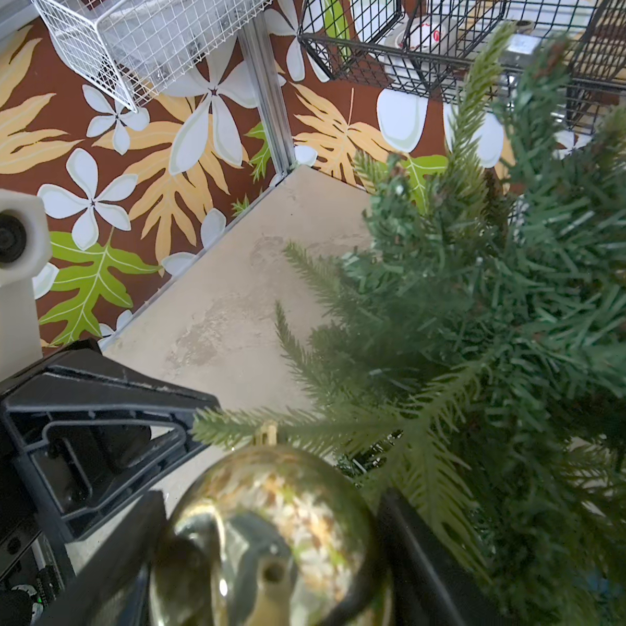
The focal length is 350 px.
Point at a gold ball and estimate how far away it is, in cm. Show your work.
Location: (272, 530)
Edge pixels: (169, 526), (373, 526)
Size in pixels = 373 − 169 = 204 px
Actual size ≈ 4.2 cm
Depth = focal length × actual size ÷ size in pixels = 350 × 4.2 ÷ 204 = 7.2 cm
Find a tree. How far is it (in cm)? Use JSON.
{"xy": [555, 325], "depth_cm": 12.1}
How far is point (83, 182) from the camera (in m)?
0.533
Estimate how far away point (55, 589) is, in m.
0.452
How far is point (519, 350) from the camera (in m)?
0.132
